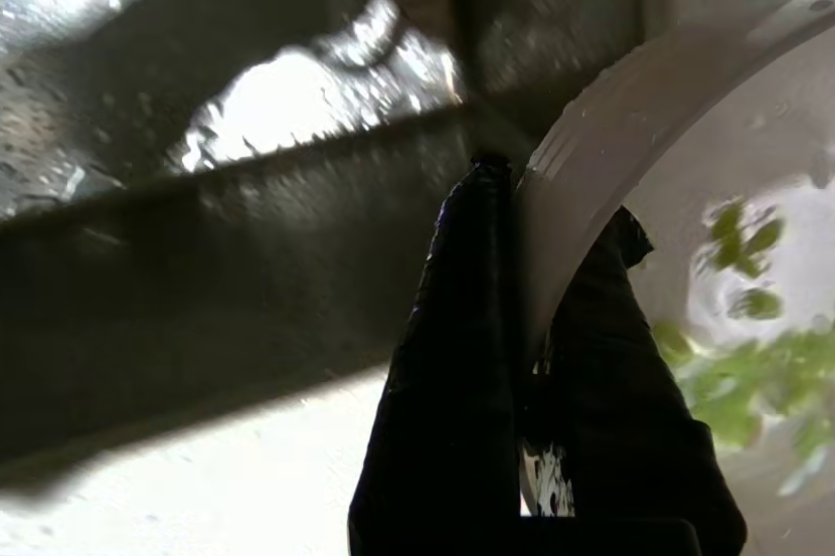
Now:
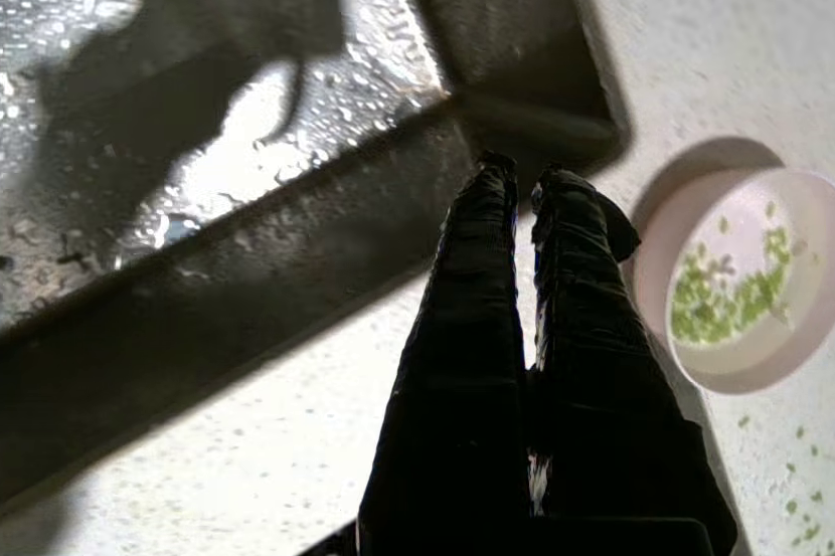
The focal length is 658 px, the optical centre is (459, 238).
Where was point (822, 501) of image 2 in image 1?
out of view
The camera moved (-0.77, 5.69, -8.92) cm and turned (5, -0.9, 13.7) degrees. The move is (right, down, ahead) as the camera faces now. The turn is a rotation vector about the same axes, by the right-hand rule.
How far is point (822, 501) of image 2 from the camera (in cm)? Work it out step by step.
In image 1: out of view, so can't triangulate
Depth ≈ 49.9 cm
